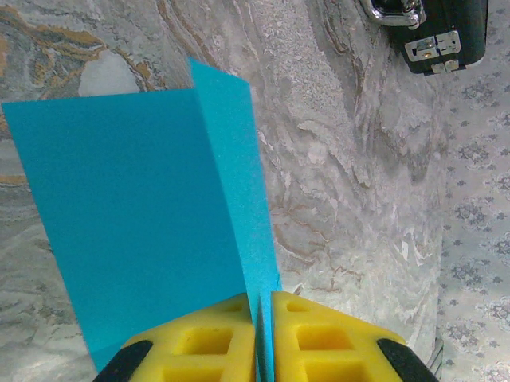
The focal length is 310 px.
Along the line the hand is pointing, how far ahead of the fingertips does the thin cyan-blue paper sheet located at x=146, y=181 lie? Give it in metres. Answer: 0.023
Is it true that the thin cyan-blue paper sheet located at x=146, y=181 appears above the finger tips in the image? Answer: yes
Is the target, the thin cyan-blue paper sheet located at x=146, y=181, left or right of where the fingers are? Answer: left
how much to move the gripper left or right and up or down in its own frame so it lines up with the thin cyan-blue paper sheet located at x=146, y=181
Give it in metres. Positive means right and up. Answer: [-0.038, 0.031]
